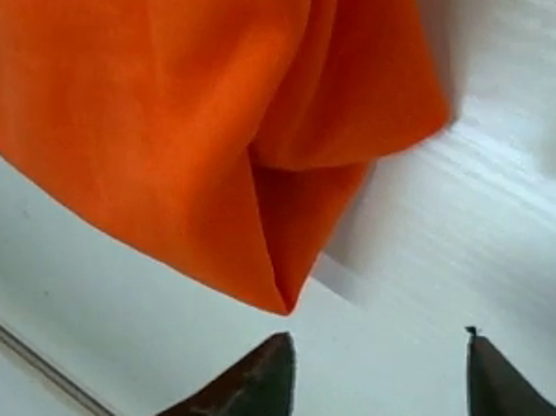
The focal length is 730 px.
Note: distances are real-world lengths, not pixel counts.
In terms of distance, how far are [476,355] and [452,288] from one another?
0.089m

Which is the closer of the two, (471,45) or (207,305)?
(471,45)

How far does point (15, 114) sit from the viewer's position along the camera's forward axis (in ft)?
0.662

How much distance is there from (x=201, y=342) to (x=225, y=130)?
0.150m

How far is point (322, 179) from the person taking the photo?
20.6 cm

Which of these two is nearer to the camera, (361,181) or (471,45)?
(471,45)

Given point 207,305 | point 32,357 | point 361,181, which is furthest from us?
point 32,357

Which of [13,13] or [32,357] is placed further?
[32,357]

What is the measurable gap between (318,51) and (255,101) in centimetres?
1.9

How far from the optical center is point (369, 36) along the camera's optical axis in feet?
0.563

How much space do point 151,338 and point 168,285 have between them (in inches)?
1.36

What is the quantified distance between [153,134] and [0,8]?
47 mm

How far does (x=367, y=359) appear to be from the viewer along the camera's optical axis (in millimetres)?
242

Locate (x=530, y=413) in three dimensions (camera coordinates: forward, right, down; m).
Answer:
(0.094, 0.034, 0.028)

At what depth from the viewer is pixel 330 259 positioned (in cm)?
23.7

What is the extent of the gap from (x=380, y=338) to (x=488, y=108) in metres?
0.088

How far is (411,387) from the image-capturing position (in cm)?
23.3

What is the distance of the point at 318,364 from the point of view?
0.844 ft

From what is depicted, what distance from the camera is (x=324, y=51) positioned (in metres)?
0.167

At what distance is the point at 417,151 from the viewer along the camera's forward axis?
0.661 feet

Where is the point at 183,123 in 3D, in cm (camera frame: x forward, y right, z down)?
(16.9, -2.1, -1.8)

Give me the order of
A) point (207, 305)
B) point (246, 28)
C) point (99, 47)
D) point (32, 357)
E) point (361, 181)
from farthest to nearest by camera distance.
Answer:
1. point (32, 357)
2. point (207, 305)
3. point (361, 181)
4. point (99, 47)
5. point (246, 28)

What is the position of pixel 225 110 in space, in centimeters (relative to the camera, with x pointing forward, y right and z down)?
(16.1, -1.1, -2.0)
